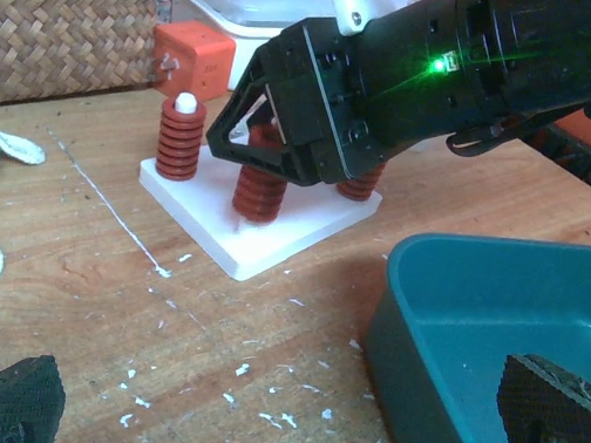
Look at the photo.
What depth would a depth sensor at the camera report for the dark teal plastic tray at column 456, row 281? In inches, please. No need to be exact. 11 in
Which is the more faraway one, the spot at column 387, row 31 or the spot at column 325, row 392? The spot at column 325, row 392
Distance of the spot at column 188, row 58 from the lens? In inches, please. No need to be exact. 16 in
